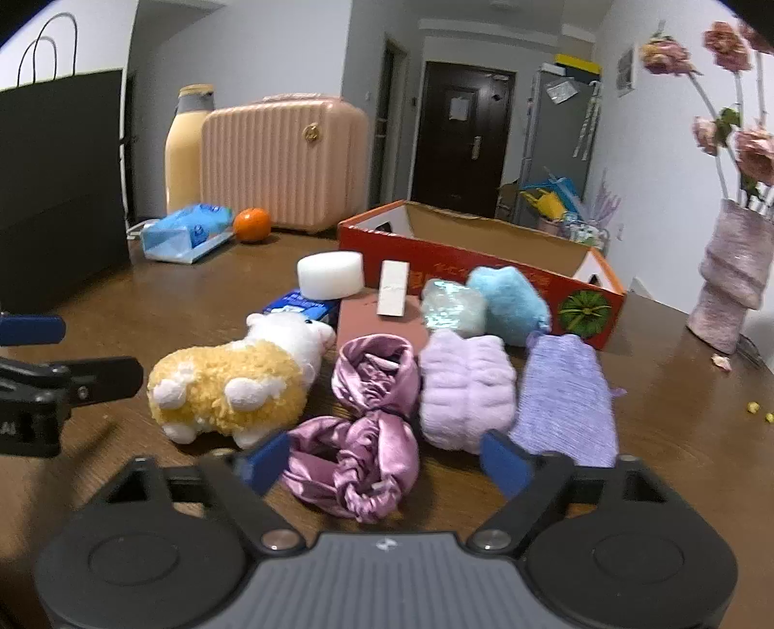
Would rotating the camera to the left push the purple knit pouch near (566,392) further from the centre of view? Format: JSON -> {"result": "yes"}
Suppose the white round sponge near (330,274) and the lilac fluffy roll near (465,387) were aligned directly in front of the lens, one behind the other. Which would hide the other, the white round sponge near (330,274) or the lilac fluffy roll near (465,387)? Format: JSON -> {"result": "the lilac fluffy roll"}
After a horizontal mirror of the image, is the purple knit pouch near (566,392) found to the right or left of the white round sponge near (330,274)? Format: JSON -> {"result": "left"}
If a horizontal line swept down the image from its top edge, which would it touch first, the white round sponge near (330,274) or the pink satin scrunchie near (358,465)? Format: JSON -> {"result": "the white round sponge"}
In pixel coordinates, is x of the white round sponge near (330,274) minus x of the lilac fluffy roll near (465,387) negative or positive? Format: JSON -> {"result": "negative"}
In a top-to-bottom list of what's in the photo, would the pink satin scrunchie near (358,465) be placed after the white round sponge near (330,274)? Format: JSON -> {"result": "yes"}
